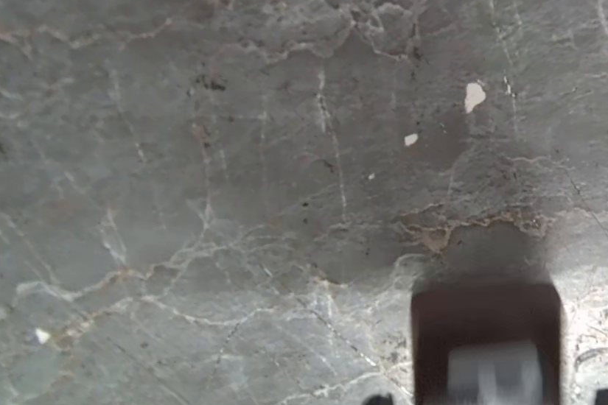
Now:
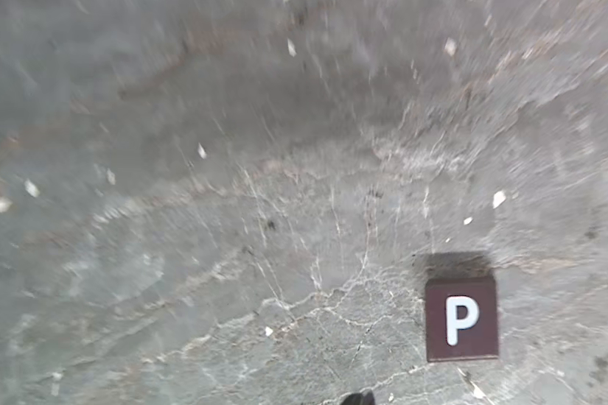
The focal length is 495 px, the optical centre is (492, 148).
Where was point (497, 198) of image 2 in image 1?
[472, 94]
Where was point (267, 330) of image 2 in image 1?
[40, 335]
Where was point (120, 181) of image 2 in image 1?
out of view
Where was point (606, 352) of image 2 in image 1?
out of view
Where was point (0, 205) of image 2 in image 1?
out of view
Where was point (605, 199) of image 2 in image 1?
out of view
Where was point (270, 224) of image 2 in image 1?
out of view
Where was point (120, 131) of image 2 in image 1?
out of view
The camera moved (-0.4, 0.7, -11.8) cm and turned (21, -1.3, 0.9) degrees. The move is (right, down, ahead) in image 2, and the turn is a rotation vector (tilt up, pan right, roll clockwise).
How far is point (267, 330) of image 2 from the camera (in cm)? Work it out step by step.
Match in image 1: (40, 335)
Lens distortion: small, but non-square pixels can throw off triangulation
Depth ≈ 21.1 cm
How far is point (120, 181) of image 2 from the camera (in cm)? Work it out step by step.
Match in image 1: out of view, so can't triangulate
Depth ≈ 21.5 cm
